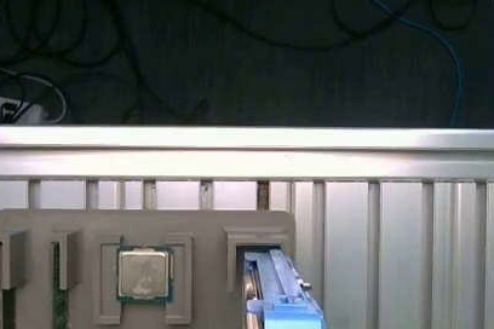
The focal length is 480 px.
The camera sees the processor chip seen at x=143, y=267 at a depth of 31.3 cm.
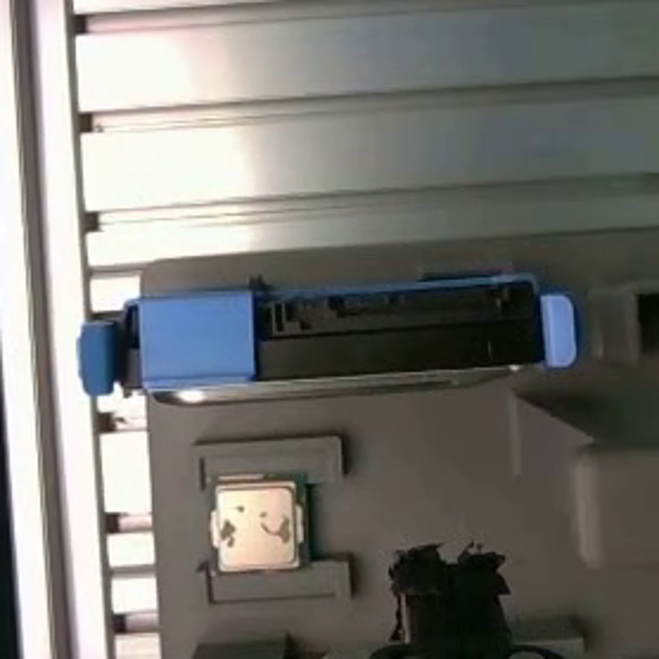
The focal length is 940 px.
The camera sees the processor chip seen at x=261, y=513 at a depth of 34.9 cm.
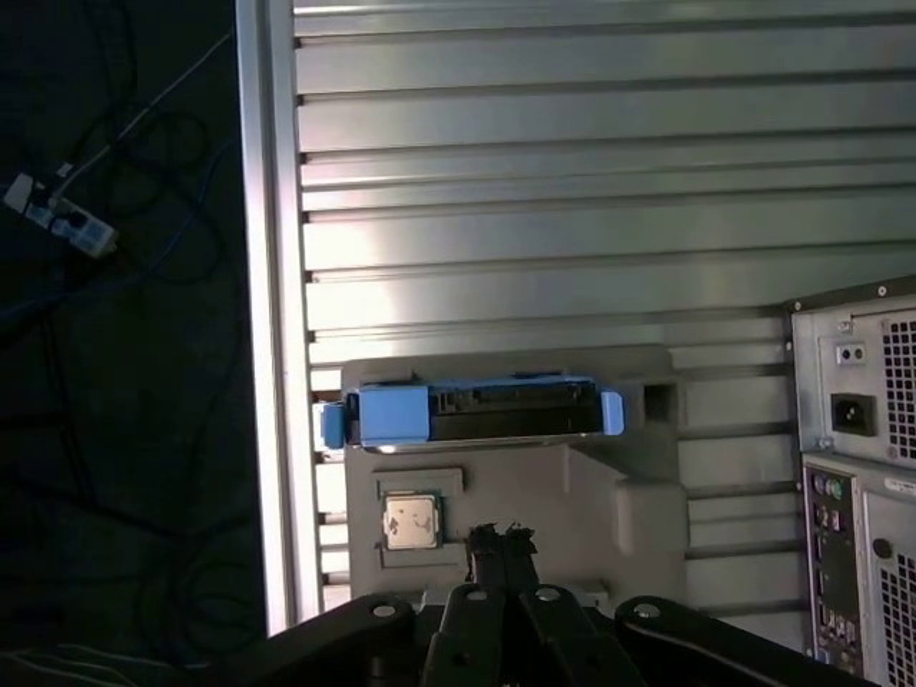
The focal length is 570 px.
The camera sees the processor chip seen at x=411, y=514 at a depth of 34.9 cm.
